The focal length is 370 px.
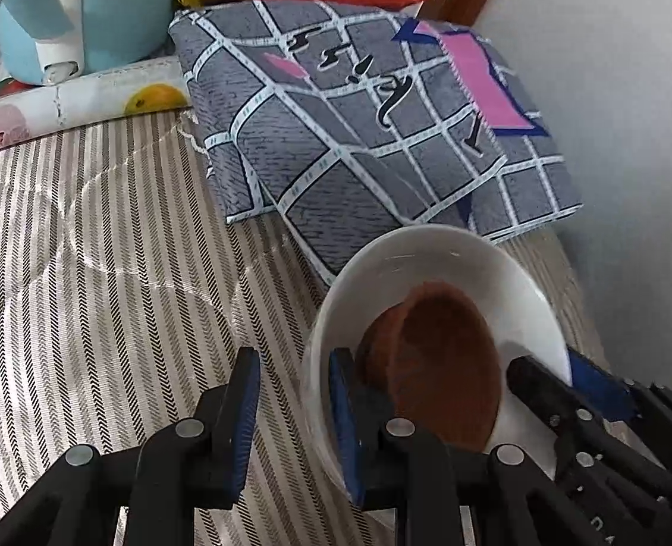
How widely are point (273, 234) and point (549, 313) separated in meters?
0.144

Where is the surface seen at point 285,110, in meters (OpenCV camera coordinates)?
(-0.020, -0.069, 0.144)

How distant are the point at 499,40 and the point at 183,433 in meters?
0.521

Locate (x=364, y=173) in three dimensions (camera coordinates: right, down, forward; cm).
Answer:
(1.2, -3.9, 14.2)

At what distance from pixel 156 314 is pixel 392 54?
0.672 feet

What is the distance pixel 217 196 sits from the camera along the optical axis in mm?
187

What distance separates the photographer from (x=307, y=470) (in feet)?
0.472

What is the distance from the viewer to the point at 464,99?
0.220 meters

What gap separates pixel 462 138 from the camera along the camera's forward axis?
223mm

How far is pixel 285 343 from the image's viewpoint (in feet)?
0.545

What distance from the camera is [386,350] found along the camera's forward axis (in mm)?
120

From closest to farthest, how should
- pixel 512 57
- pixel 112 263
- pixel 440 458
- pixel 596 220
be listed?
1. pixel 440 458
2. pixel 112 263
3. pixel 596 220
4. pixel 512 57

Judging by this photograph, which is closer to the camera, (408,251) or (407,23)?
(408,251)

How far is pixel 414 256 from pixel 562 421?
0.309 feet

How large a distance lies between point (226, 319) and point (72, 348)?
2.94 inches

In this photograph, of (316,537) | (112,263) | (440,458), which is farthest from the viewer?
(112,263)

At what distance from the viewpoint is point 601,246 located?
0.340m

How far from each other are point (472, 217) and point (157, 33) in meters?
0.257

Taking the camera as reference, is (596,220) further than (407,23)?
Yes

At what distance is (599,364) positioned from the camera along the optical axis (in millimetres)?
238

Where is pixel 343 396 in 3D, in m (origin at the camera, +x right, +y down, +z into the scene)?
(0.002, 0.033, 0.095)

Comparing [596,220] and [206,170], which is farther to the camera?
[596,220]

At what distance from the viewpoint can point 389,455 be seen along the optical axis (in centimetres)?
7.4
